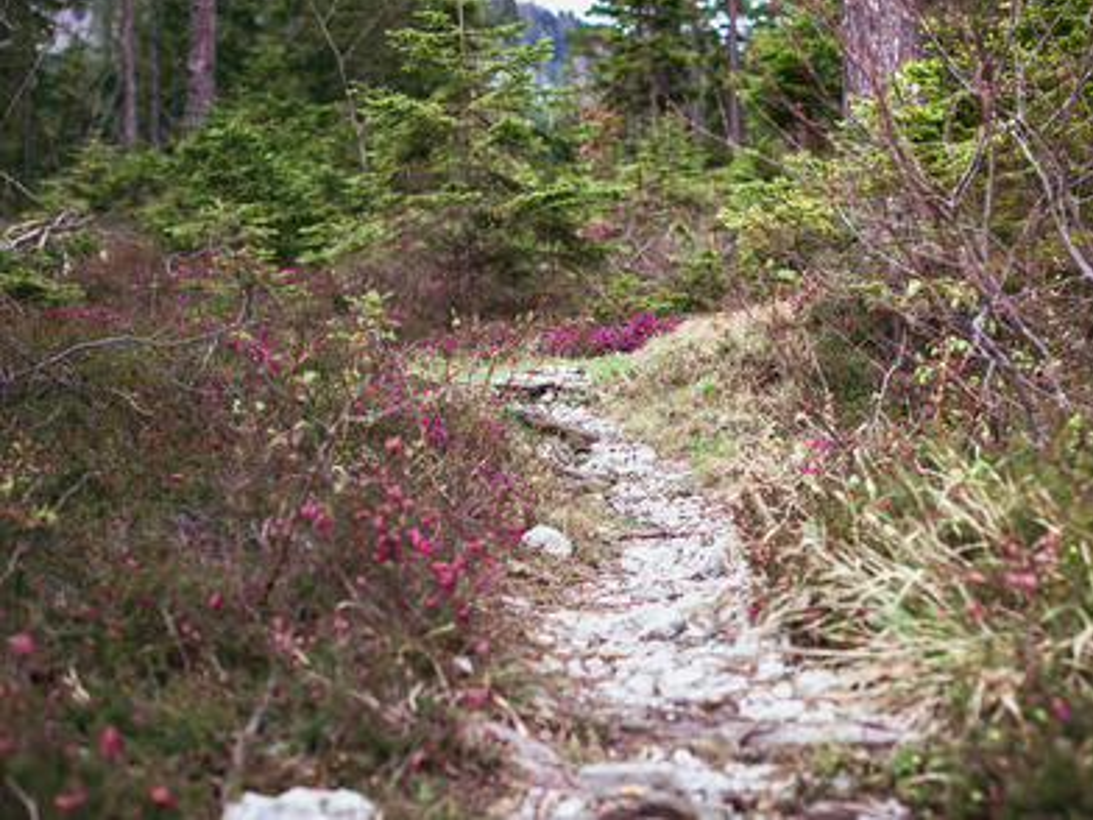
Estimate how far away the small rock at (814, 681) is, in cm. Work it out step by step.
Opposite edges: (795, 683), (839, 681)
Physical size ≈ 17.0 cm
Size in pixels = √((839 − 795)² + (683 − 681)²) = 44 px
Focal length ≈ 830 px
Depth = focal length × physical size / size in pixels = 830 × 17.0 / 44 = 320.7 cm
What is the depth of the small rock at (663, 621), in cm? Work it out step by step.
Opposite edges: (640, 624), (686, 624)
Physical size ≈ 21.5 cm
Size in pixels = 686 − 640 = 46 px
Depth = focal length × physical size / size in pixels = 830 × 21.5 / 46 = 387.9 cm
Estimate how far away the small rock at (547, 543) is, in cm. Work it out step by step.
Opposite edges: (523, 534), (572, 554)
Physical size ≈ 30.5 cm
Size in pixels = √((572 − 523)² + (554 − 534)²) = 53 px
Depth = focal length × physical size / size in pixels = 830 × 30.5 / 53 = 477.6 cm
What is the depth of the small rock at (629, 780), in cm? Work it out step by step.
Opposite edges: (574, 780), (676, 776)
Physical size ≈ 32.6 cm
Size in pixels = √((676 − 574)² + (780 − 776)²) = 102 px
Depth = focal length × physical size / size in pixels = 830 × 32.6 / 102 = 265.3 cm
